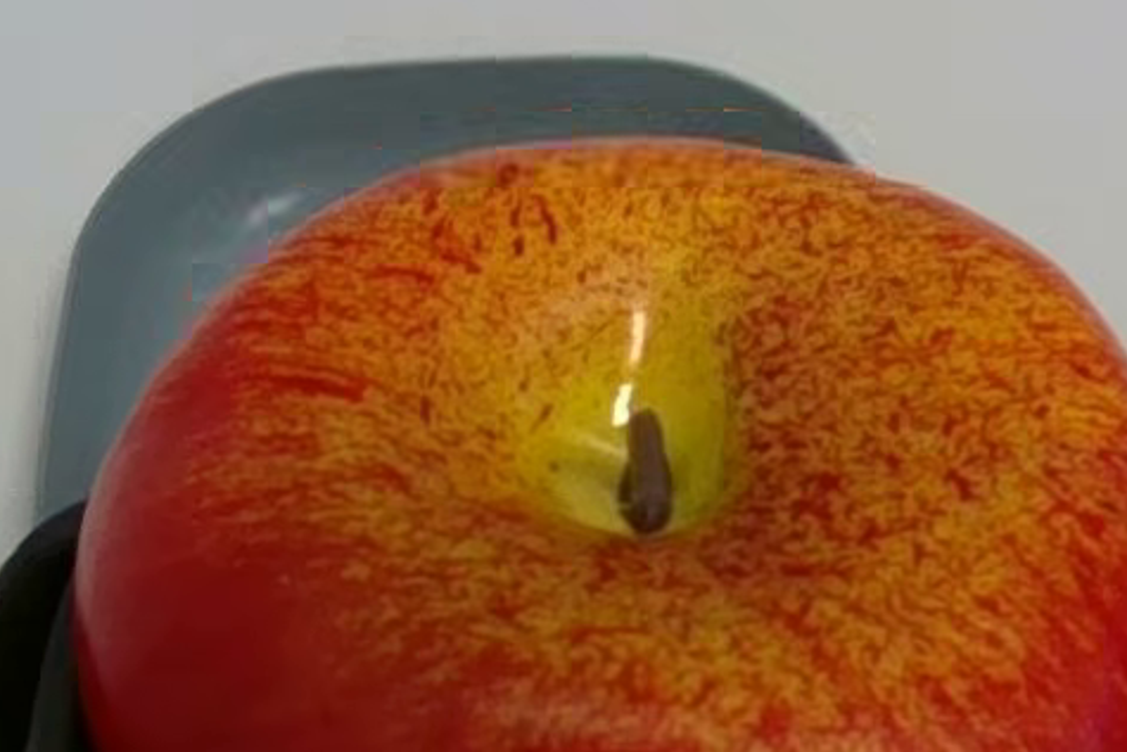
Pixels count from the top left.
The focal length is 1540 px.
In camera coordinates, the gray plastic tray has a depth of twenty-eight centimetres.
